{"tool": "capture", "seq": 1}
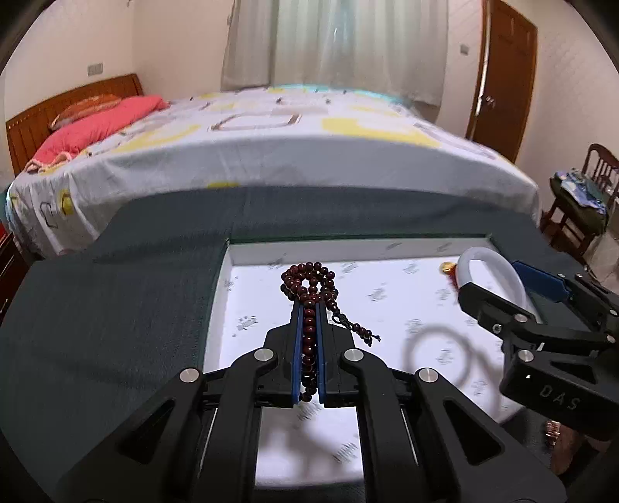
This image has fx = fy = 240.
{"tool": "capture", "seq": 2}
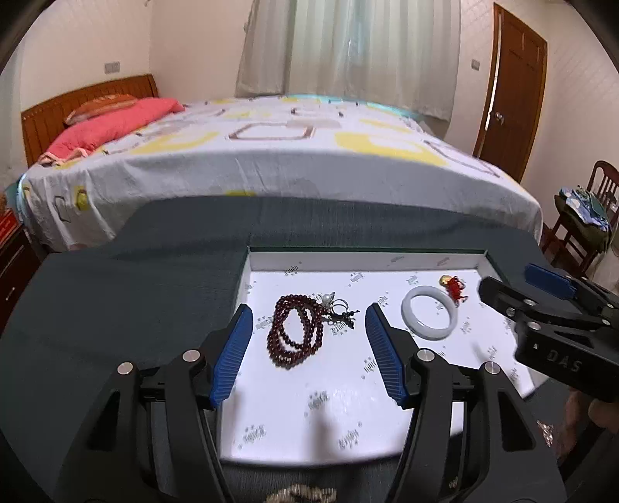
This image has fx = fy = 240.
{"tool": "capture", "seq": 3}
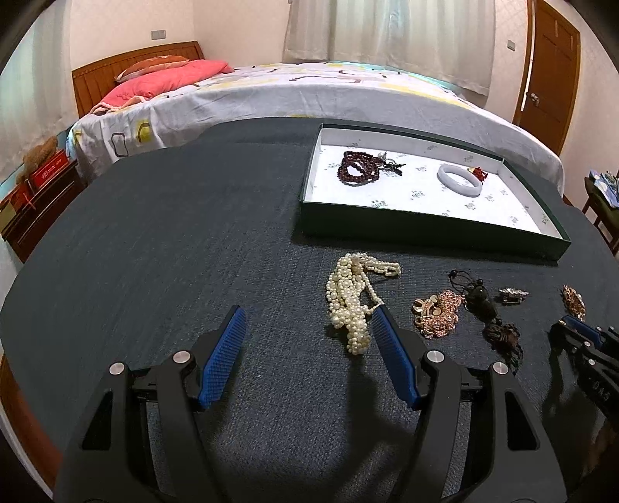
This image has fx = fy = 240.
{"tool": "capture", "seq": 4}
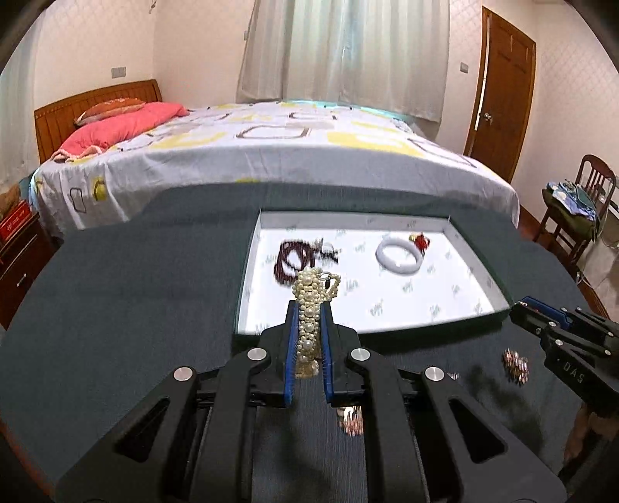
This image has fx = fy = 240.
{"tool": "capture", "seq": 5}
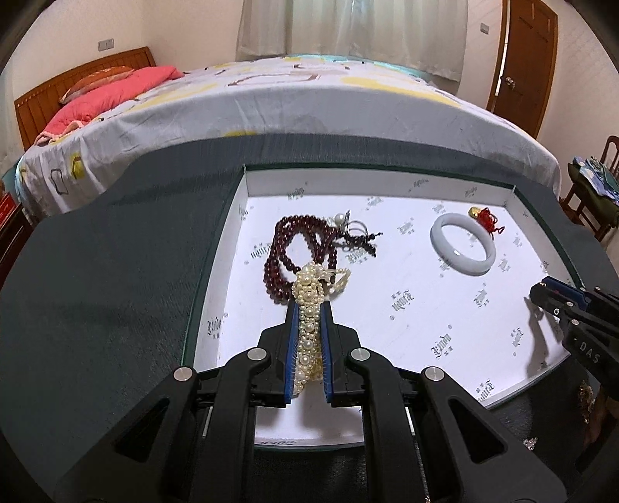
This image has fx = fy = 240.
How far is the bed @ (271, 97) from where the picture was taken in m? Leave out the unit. 0.366
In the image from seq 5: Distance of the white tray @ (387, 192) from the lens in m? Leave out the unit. 0.227
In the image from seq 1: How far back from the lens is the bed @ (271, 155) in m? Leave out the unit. 0.412
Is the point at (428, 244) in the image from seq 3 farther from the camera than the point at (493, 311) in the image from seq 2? nope
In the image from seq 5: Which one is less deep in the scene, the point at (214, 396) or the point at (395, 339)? point at (214, 396)
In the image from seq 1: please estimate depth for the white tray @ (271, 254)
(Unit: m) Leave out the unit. 0.241
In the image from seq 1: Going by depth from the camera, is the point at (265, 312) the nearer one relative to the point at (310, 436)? nope
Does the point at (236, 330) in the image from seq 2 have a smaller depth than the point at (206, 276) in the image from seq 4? yep
